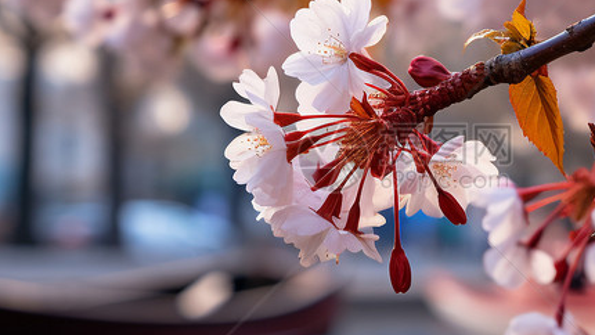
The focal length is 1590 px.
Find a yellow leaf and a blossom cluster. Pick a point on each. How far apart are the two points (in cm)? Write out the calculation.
Yellow leaf: at (540, 115), depth ≈ 51.8 cm
Blossom cluster: at (346, 143), depth ≈ 51.0 cm
Gap in the image plane ≈ 6.3 cm
Depth gap = 51.8 - 51.0 = 0.8 cm
Straight-line distance = √(gap in the image plane² + depth gap²) = √(6.3² + 0.8²) = 6.4 cm
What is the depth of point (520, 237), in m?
0.65
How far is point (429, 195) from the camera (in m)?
0.53
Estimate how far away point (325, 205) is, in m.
0.51
